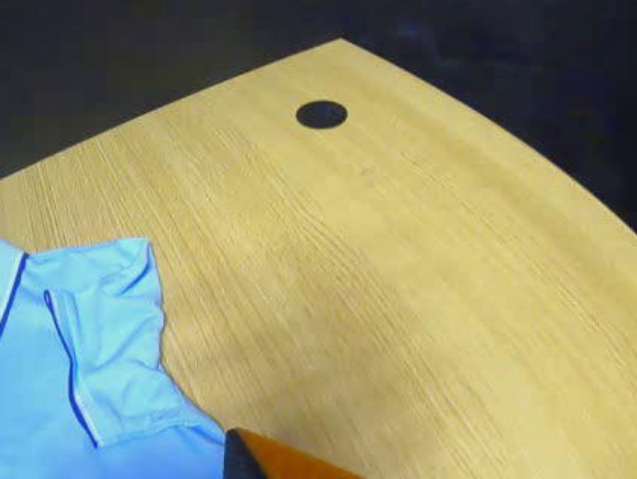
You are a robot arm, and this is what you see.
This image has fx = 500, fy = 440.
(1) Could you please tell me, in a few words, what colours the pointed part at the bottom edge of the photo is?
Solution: Orange and black
(2) which is deeper the light blue polo shirt at (55, 467) or the sleeve at (108, 346)
Solution: the sleeve
(3) Identify the one closer to the camera: the wooden table at (447, 287) or the point at (215, 175).
Solution: the wooden table at (447, 287)
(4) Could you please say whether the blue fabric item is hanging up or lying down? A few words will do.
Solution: Lying down
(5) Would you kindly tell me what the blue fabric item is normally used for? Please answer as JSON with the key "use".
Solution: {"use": "wearing as clothing on the upper body"}
(6) Give me the range from the camera to the point at (164, 211).
Solution: 16.4in
(7) Camera-to-point at (103, 3) range?
Solution: 14.6in
